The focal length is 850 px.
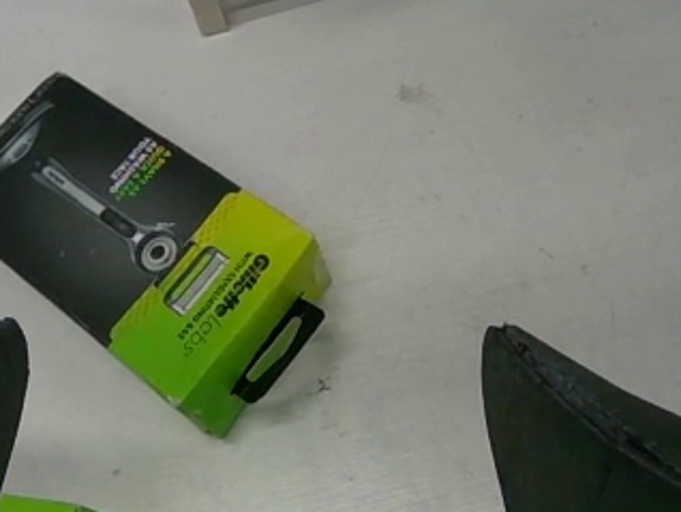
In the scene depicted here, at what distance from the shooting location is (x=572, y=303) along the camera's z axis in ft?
1.328

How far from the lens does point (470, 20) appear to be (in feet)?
1.580

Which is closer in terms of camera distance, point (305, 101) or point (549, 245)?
point (549, 245)

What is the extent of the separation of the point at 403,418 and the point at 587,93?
19.9 centimetres

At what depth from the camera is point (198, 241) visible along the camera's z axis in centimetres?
38.5

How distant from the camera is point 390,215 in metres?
0.437

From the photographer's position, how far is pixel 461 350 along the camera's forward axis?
0.402m

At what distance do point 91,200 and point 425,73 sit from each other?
0.643ft

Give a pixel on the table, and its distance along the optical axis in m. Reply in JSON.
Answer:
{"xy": [632, 213], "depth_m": 0.419}

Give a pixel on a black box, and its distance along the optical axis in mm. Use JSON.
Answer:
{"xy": [131, 245], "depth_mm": 389}

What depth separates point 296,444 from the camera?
15.51 inches

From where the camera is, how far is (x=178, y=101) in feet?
1.596

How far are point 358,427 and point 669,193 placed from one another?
189 mm

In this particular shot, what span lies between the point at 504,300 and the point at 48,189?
22.9 cm

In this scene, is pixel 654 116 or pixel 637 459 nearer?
pixel 637 459

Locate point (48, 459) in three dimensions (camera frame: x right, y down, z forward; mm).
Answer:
(-144, 100, 407)

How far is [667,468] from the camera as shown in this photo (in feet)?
0.286

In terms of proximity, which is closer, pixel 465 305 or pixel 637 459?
pixel 637 459

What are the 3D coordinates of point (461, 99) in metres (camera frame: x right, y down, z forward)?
(0.065, -0.085, 0.460)
